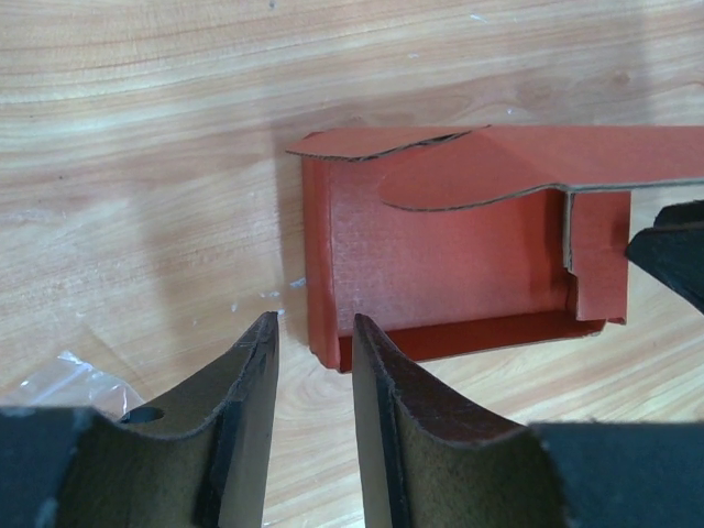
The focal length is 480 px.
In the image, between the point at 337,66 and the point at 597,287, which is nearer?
the point at 337,66

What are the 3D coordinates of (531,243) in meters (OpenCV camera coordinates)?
(0.078, -0.009, 0.213)

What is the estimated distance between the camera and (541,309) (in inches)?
8.55

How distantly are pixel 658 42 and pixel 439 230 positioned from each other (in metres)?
0.145

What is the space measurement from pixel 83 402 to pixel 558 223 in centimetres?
20.5

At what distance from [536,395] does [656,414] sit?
8.4 cm

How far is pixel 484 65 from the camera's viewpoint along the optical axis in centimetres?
20.0

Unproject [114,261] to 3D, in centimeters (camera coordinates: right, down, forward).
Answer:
(-8.1, -0.1, 15.7)

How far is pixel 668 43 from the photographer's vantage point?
23.5cm

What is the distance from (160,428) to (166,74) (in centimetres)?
13.2

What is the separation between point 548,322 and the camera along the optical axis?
0.693 feet

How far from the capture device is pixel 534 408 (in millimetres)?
233

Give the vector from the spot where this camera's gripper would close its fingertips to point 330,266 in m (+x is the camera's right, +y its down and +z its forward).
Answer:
(0.004, -0.018, 0.026)

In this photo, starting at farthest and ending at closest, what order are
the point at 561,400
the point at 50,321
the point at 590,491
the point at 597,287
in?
the point at 561,400
the point at 597,287
the point at 50,321
the point at 590,491

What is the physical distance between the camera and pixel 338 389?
0.636 feet

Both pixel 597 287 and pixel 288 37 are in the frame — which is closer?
pixel 288 37

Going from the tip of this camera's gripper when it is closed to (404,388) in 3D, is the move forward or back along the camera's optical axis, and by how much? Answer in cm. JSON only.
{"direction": "back", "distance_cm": 6.0}

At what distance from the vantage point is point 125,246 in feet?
0.518

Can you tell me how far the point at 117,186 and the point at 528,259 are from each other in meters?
0.169

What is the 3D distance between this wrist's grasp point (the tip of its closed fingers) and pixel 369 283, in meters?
0.048

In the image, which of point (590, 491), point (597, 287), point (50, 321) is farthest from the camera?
point (597, 287)

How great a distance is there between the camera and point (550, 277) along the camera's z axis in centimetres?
21.8

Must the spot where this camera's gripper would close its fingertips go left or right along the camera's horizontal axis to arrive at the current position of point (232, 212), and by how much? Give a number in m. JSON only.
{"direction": "left", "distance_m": 0.031}

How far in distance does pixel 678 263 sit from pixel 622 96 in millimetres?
93

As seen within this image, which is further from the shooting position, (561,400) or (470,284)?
(561,400)

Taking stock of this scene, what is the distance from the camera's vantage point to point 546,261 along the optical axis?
216mm

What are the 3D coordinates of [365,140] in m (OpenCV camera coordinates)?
(0.005, -0.044, 0.172)
